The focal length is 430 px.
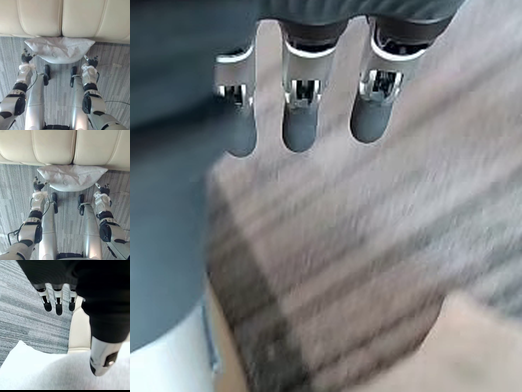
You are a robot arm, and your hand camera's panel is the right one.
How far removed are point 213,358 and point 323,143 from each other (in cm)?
36.5

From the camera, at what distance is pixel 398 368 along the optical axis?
35.3cm

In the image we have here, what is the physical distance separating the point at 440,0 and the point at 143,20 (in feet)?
0.221

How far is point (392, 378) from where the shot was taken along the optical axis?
13.82 inches

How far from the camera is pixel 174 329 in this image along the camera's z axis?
66 millimetres

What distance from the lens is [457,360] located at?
1.112 ft

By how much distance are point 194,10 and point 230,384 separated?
398 mm

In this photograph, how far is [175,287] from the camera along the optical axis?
6.3 cm

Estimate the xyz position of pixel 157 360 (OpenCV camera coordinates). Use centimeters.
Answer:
(-2.6, 2.5, 6.4)

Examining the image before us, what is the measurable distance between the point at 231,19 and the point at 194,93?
0.011m

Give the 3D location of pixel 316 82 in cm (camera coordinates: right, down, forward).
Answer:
(-0.4, -4.3, 16.2)

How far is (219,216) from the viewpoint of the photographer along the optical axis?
0.461 m

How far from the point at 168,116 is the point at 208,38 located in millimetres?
11

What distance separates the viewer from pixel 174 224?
0.194 feet

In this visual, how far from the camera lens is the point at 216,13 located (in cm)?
5.1

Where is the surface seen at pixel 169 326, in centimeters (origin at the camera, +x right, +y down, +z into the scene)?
(-2.4, 2.0, 6.5)

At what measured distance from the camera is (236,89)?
0.142m
